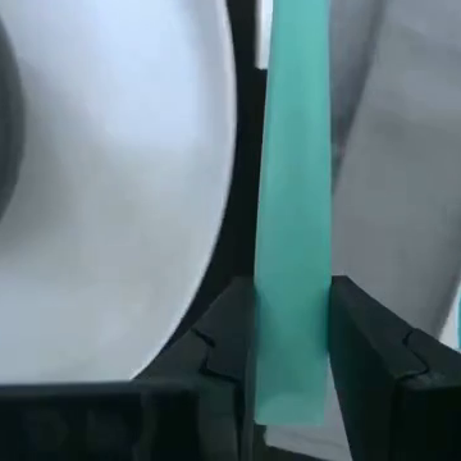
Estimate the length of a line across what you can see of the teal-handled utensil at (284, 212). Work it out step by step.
Real span ≈ 1.8 cm
Opposite edges: (258, 212), (331, 212)
Span in pixels = 331 − 258 = 73 px
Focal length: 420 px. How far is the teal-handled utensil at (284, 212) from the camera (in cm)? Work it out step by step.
Distance = focal length × real span ÷ span in pixels = 420 × 1.8 ÷ 73 = 10.4 cm
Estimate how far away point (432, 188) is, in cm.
13.9
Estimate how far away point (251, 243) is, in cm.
16.1
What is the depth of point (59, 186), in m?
0.173
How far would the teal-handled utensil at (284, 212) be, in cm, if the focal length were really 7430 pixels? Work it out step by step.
Distance = focal length × real span ÷ span in pixels = 7430 × 1.8 ÷ 73 = 183.2 cm
